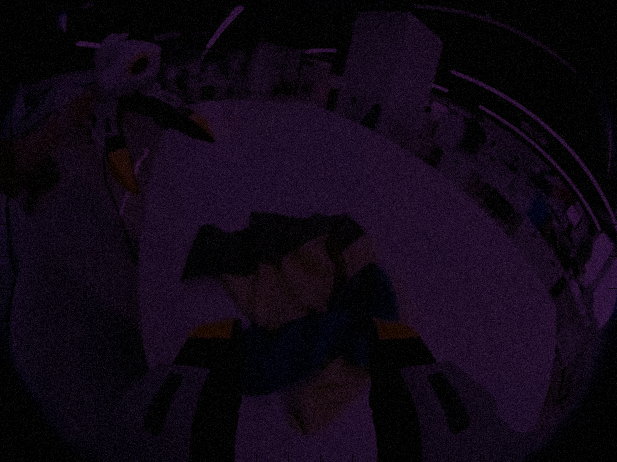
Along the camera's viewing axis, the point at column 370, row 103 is 1271 mm out.
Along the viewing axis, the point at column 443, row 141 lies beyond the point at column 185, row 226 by 1446 mm.
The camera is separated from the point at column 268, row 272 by 278 mm.
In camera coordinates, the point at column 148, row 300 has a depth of 207 mm.
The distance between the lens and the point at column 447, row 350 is 223 mm.
